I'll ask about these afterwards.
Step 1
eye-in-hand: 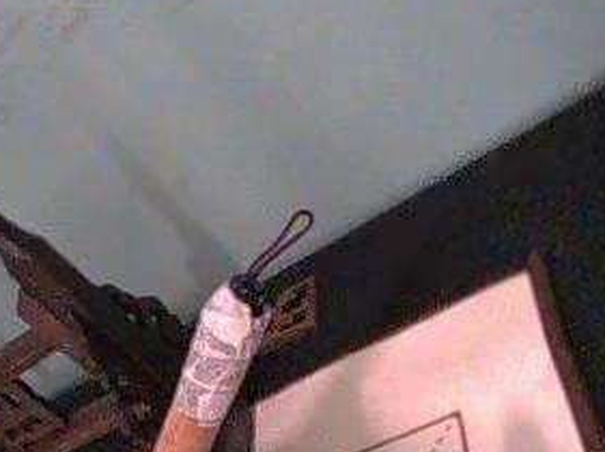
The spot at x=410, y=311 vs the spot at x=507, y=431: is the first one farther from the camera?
yes
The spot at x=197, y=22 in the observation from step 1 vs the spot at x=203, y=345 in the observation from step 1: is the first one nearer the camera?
no
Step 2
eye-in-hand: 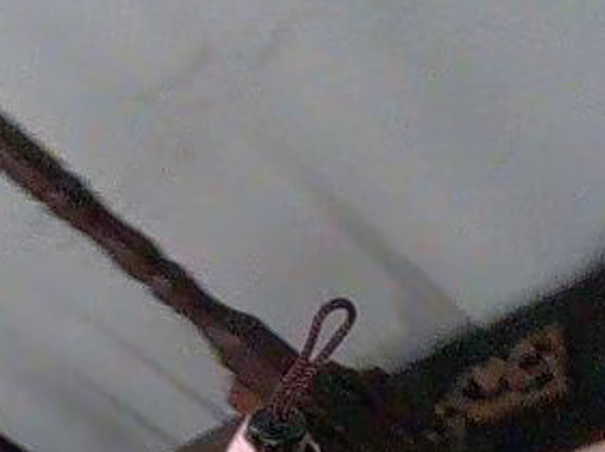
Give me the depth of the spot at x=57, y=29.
34.0 centimeters
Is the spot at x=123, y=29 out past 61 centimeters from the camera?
no
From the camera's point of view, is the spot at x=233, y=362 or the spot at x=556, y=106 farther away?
the spot at x=556, y=106
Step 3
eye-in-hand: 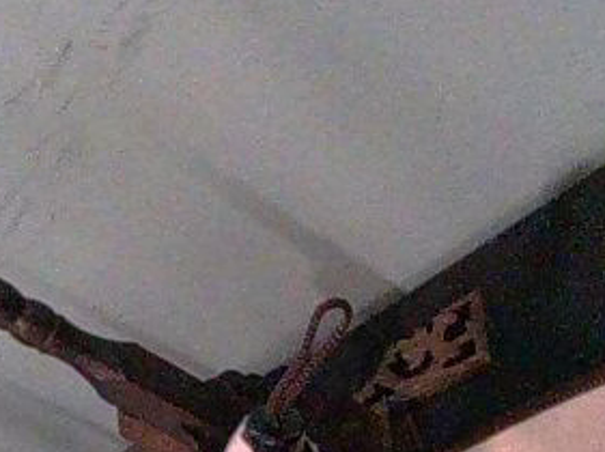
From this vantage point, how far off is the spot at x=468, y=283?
36.0 centimeters
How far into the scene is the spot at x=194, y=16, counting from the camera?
30.1 centimeters
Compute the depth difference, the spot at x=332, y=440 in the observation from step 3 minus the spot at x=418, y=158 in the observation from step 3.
-5.7 centimeters
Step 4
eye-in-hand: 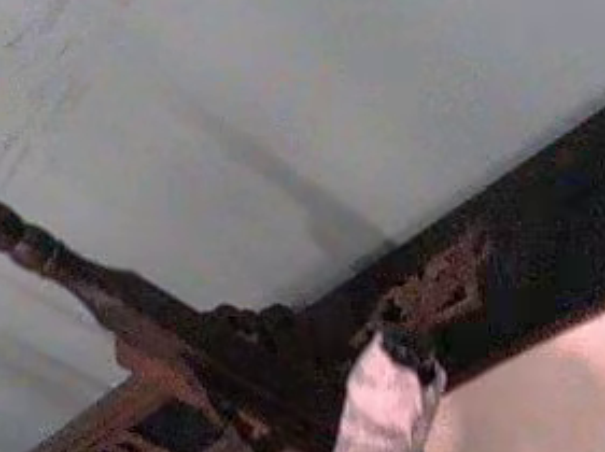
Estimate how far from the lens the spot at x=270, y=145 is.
36.5 centimeters
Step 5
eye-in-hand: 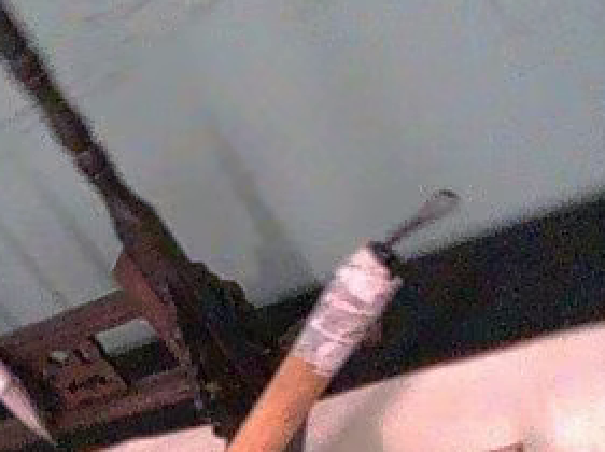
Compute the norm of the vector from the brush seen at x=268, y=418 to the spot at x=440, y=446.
13.4 centimeters
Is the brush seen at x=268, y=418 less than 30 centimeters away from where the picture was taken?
yes
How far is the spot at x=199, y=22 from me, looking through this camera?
40.3 centimeters
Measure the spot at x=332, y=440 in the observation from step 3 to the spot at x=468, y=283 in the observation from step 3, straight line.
10.4 centimeters
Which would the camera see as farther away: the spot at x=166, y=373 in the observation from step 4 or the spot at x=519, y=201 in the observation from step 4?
the spot at x=519, y=201 in the observation from step 4
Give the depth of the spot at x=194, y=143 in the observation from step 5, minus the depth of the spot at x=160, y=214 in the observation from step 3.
7.7 centimeters
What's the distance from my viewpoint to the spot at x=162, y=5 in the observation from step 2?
33.0 centimeters
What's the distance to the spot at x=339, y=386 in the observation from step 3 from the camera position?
39.1 centimeters
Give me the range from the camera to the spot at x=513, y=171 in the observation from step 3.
35.0 centimeters
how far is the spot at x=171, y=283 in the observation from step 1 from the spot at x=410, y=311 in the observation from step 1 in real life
15.9 centimeters
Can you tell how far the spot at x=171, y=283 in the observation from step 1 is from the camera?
47.5 centimeters
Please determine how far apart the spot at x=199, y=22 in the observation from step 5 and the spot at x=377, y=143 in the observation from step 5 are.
10.5 centimeters
